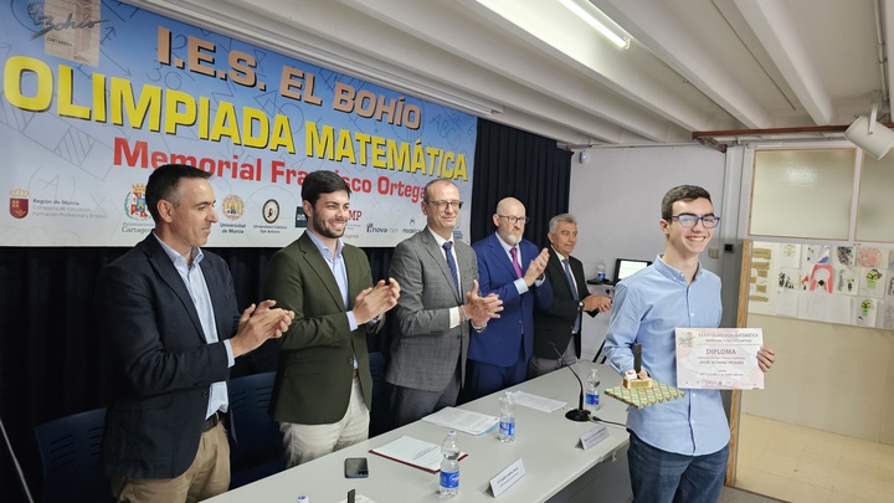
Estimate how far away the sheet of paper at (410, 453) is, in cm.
198.3
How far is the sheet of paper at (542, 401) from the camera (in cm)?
266.6
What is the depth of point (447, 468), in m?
1.698
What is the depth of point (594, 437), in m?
2.201
